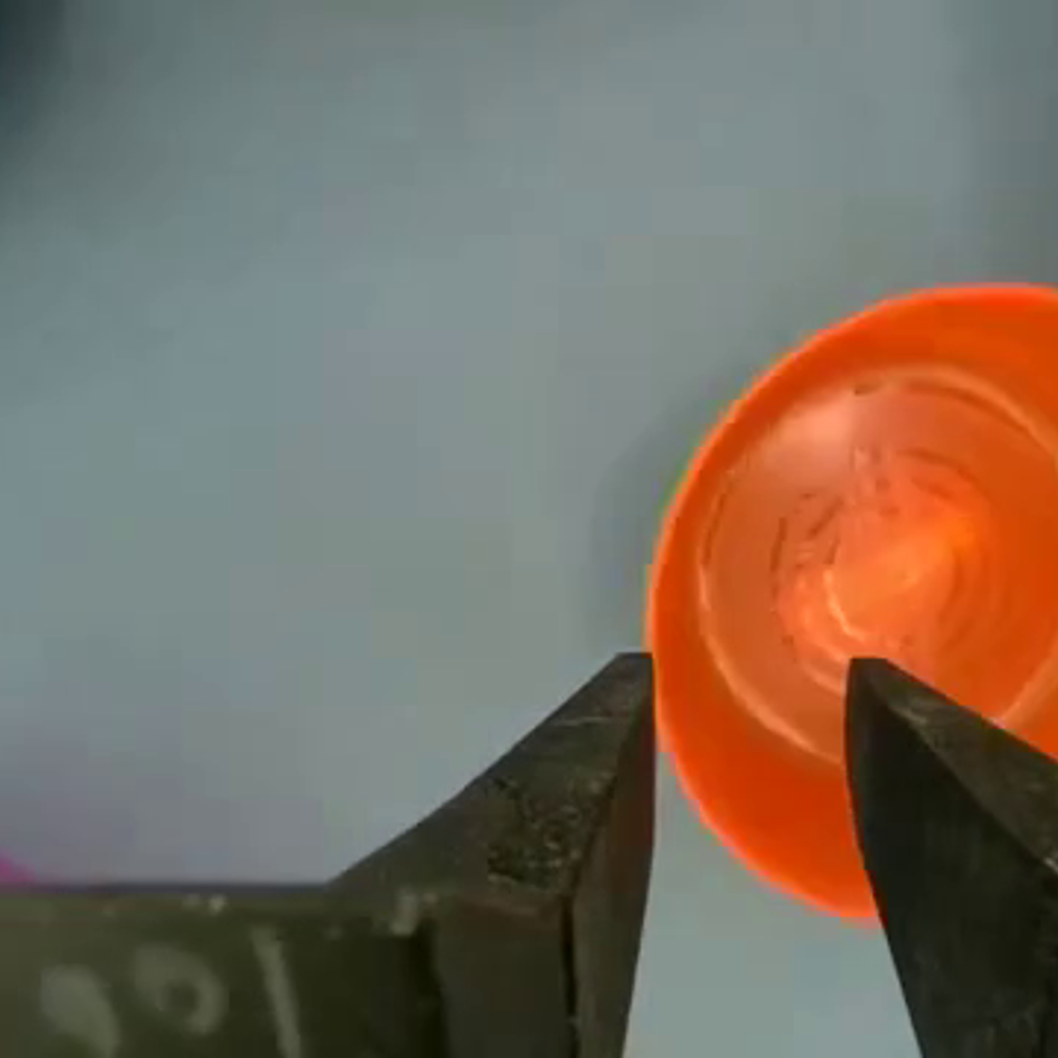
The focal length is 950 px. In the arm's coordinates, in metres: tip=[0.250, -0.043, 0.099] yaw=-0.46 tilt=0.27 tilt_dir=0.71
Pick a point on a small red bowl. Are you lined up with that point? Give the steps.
Small red bowl: at (977, 574)
Going straight down, the gripper lands at: (660, 572)
Offset right in the image ~ 0.063 m
Offset up in the image ~ 0.001 m
Image right, in the arm's axes = (cos(yaw), sin(yaw)) = (cos(-0.46), sin(-0.46)) = (0.896, -0.444)
Image up, in the arm's axes = (-sin(yaw), cos(yaw)) = (0.444, 0.896)
Move = offset right * image right + offset up * image up = 0.063 * (0.896, -0.444) + 0.001 * (0.444, 0.896) = (0.057, -0.027) m
New position = tip + move = (0.250, -0.043) + (0.057, -0.027) = (0.307, -0.070) m
Length of the move = sqrt(0.057**2 + (-0.027)**2) = 0.063 m
Lined up (within 0.02 m)? 0.063 >= 0.02, so no
